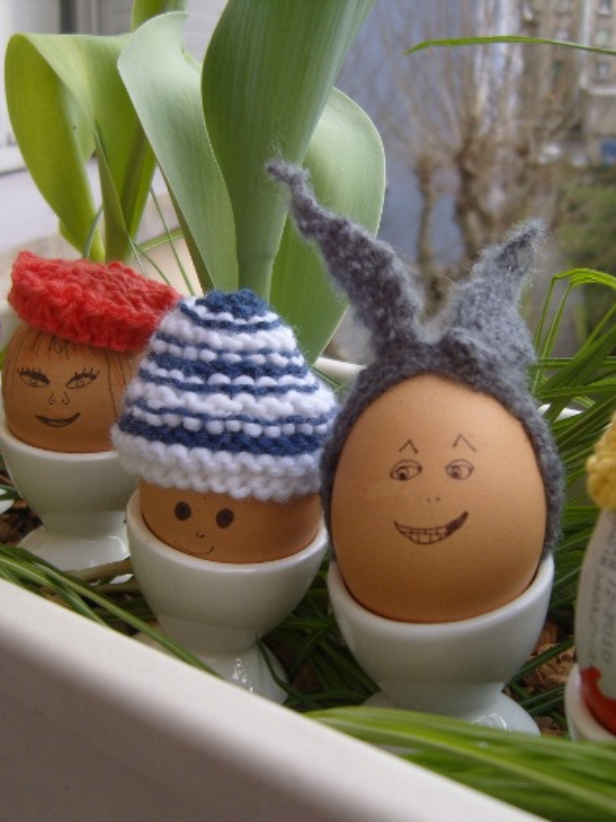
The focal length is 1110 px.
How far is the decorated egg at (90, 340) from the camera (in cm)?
32.7
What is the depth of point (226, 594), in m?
0.250
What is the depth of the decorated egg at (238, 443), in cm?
25.9
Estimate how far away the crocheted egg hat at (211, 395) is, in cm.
25.6
